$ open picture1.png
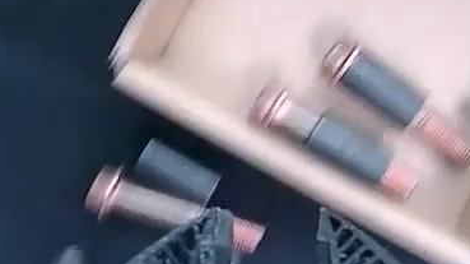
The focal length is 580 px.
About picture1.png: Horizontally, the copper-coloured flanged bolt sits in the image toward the right.
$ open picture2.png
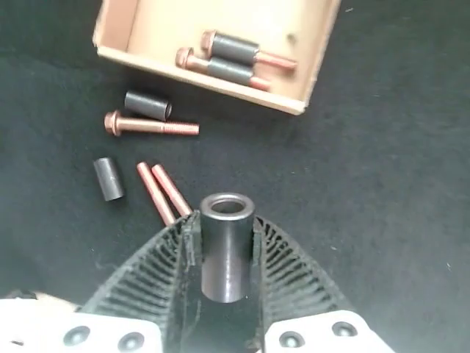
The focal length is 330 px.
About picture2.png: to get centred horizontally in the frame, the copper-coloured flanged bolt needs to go right.
